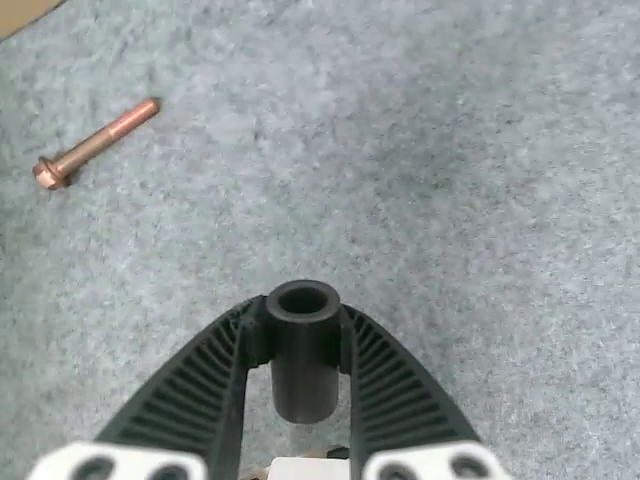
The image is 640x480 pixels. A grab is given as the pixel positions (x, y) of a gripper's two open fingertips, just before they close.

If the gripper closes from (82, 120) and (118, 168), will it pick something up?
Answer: Yes

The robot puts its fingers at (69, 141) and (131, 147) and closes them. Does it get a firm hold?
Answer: No

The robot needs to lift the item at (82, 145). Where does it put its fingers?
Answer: [[85, 122], [120, 163]]

